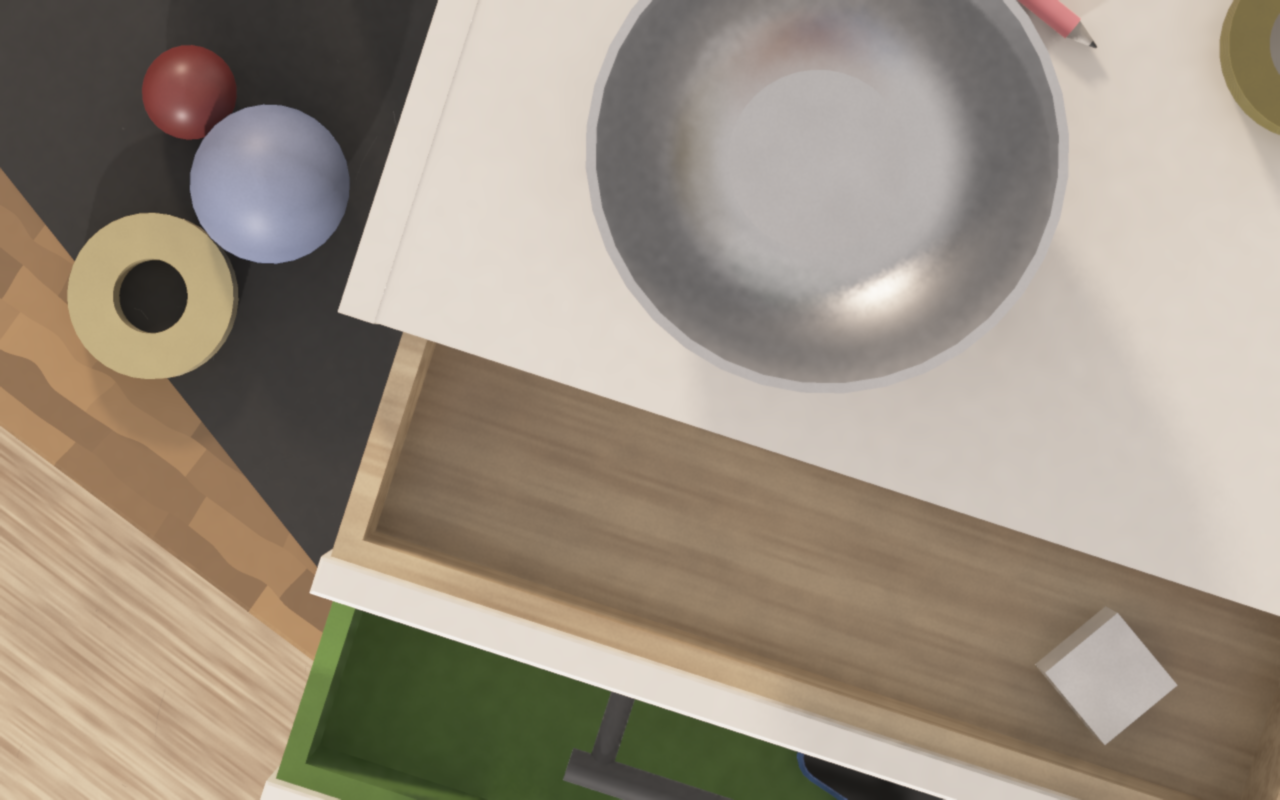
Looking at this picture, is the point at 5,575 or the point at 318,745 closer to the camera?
the point at 318,745

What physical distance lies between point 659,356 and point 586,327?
2.4 cm

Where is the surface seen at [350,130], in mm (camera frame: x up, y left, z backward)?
(116, 124, -1557)

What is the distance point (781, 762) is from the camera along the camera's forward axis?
1.290 metres

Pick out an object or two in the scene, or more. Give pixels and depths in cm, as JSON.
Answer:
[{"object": "ball", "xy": [269, 184], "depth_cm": 149.1}]

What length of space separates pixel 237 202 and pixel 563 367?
406 millimetres

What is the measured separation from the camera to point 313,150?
1.501 metres

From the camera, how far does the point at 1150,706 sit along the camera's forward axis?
117.3 cm

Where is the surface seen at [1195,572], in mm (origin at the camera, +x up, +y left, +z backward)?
(-53, -172, -1121)

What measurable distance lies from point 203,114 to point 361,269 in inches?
16.62

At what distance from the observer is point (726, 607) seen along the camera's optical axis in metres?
1.203

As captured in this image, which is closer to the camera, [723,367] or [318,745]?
[723,367]

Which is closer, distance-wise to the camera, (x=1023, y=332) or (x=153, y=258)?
(x=1023, y=332)

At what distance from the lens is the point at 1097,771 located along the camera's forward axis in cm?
117.7

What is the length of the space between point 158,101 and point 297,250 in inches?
3.42

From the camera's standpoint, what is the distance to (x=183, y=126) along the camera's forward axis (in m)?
1.524

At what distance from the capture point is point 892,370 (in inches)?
42.02

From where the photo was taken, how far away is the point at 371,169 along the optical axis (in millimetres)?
1557
